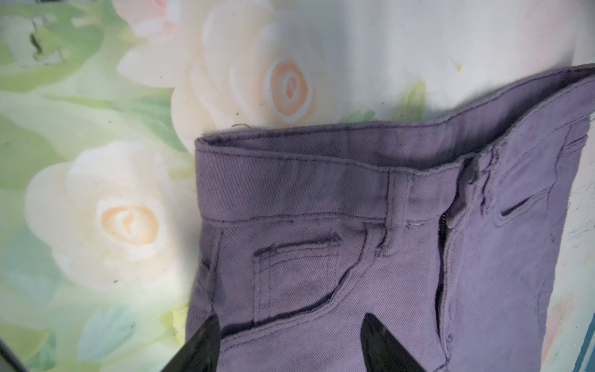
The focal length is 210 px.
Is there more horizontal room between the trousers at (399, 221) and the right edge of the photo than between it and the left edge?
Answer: No
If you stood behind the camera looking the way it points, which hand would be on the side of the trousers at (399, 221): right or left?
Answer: Right
